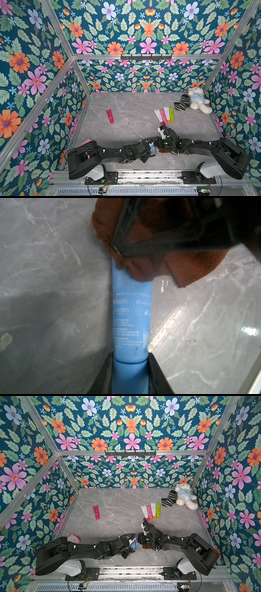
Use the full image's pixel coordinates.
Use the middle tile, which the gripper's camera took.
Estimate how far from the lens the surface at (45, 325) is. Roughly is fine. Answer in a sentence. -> The camera sees the surface at (45, 325) at a depth of 10cm.
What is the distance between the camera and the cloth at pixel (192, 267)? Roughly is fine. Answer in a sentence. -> Measured from the camera, the cloth at pixel (192, 267) is 11cm away.
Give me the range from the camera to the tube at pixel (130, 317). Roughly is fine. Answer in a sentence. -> By my estimate, the tube at pixel (130, 317) is 9cm from the camera.
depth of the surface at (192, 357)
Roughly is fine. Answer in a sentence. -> Measured from the camera, the surface at (192, 357) is 11cm away.
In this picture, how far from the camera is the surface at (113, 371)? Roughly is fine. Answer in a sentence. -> From the viewpoint of this photo, the surface at (113, 371) is 9cm away.
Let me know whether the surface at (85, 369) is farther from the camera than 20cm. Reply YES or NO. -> NO
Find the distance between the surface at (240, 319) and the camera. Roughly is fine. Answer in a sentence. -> The distance from the camera to the surface at (240, 319) comes out to 12cm.
